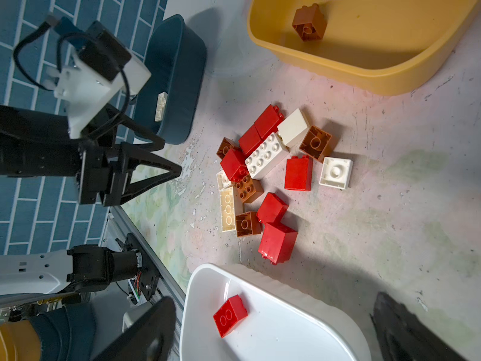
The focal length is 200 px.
Moving the brown lego at 309,23 over to the red lego at 231,313 requires a horizontal shift in the frame to the left.
To reach the horizontal middle of the picture, the yellow tub at 389,41 must slide left.
The way the red lego at 231,313 must go, vertically in the frame, to land at the yellow tub at 389,41 is up.
Vertical direction of the red lego at 231,313 from the brown lego at 309,23 in the frame: down
